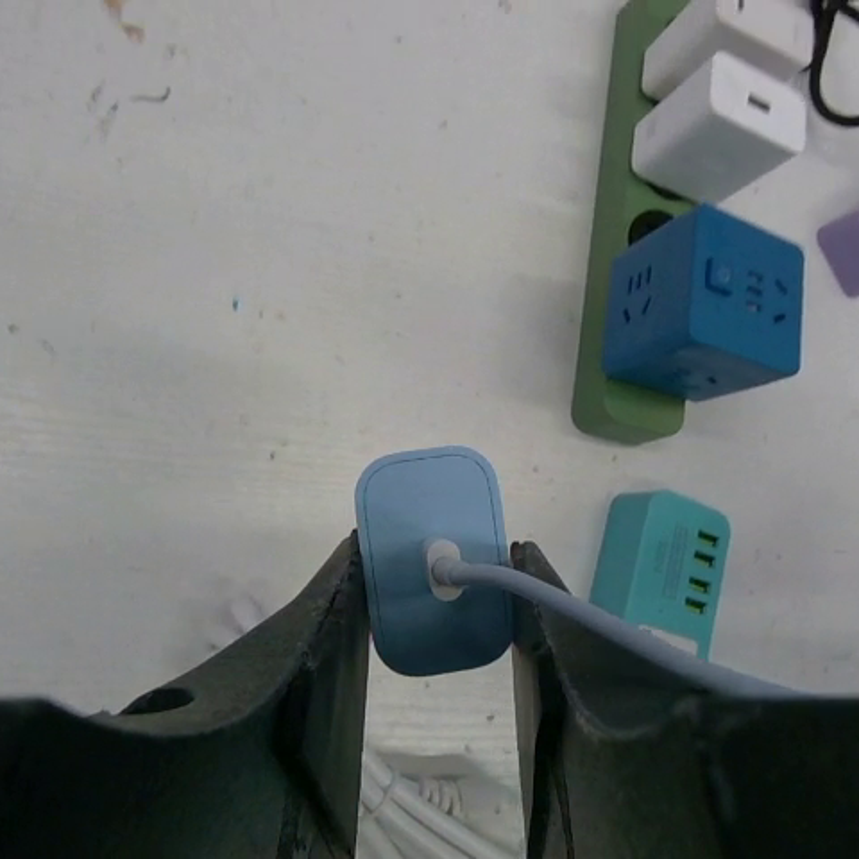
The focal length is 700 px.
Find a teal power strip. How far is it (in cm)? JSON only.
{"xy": [664, 546], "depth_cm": 31.2}
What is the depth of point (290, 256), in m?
0.294
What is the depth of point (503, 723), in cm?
30.1
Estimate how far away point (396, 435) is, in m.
0.301
